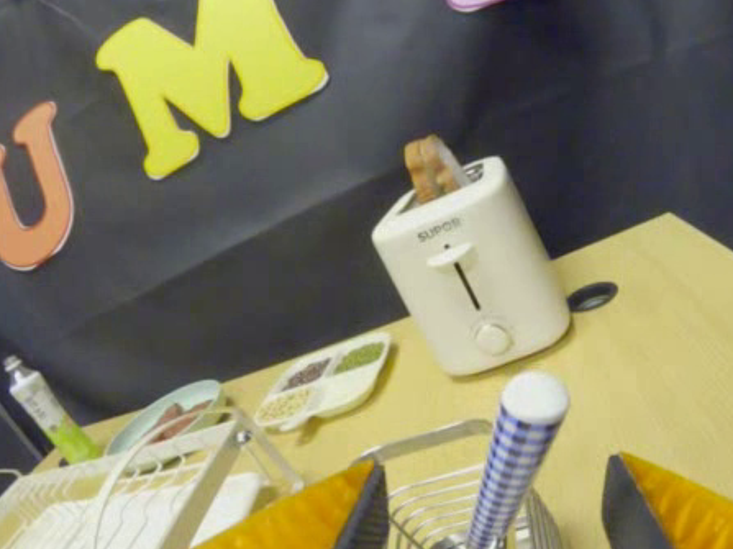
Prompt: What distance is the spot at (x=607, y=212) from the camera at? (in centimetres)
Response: 66.6cm

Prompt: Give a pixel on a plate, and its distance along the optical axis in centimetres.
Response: (x=169, y=418), 68.6cm

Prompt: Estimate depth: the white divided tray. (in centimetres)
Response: 54.7cm

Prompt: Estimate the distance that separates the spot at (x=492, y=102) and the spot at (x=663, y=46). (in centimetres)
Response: 25.6cm

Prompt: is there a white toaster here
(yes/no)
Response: yes

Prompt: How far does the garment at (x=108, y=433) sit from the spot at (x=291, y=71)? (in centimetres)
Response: I can't see the garment here.

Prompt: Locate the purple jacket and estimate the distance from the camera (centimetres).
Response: I don't see the purple jacket anywhere in the frame.

